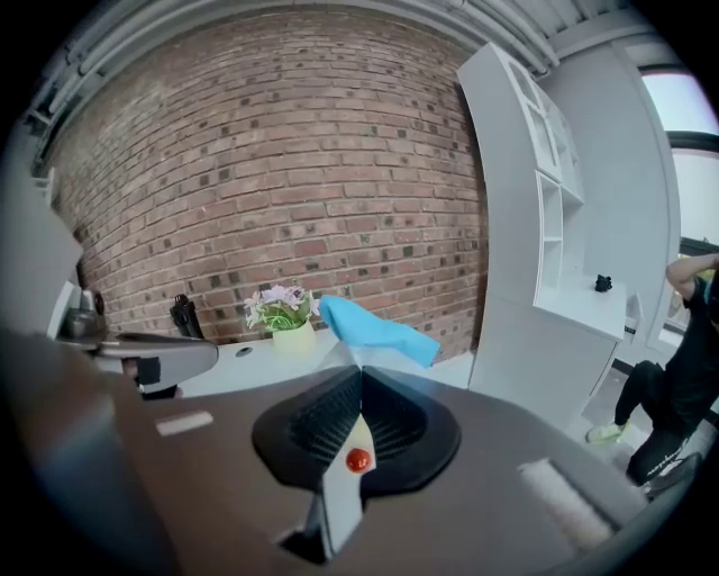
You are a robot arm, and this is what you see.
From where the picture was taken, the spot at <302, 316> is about 44.4 cm away.
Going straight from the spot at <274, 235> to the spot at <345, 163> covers 33.4 cm.
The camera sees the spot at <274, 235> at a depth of 49.4 cm.
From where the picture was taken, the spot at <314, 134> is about 44.4 cm away.
